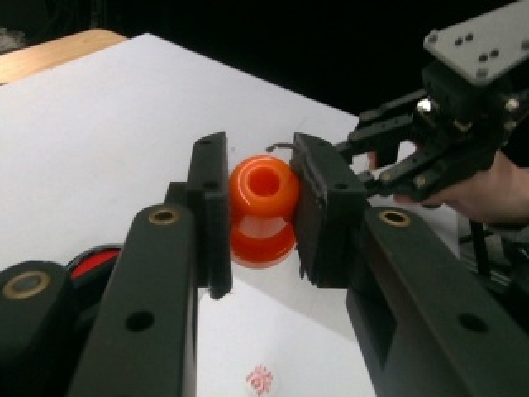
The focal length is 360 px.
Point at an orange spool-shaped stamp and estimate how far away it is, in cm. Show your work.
Pixel: (265, 186)
Edge pixels: (264, 156), (264, 267)
Span in pixels = 267 - 156 = 111 px
True span ≈ 3.1 cm
Depth = focal length * true span / span in pixels = 360 * 3.1 / 111 = 10.1 cm
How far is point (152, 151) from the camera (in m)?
0.356
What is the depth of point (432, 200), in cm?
27.2
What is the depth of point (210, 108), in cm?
44.0
